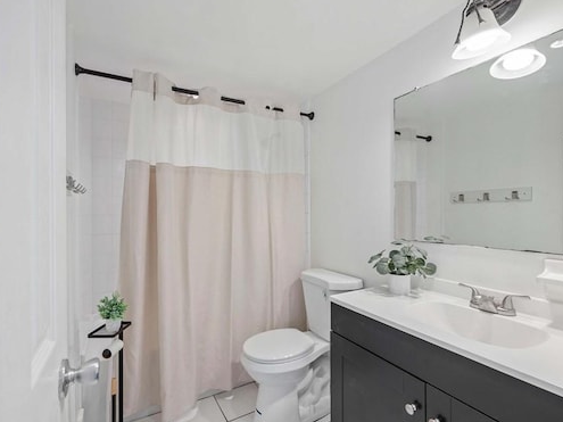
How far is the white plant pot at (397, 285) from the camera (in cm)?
140.8
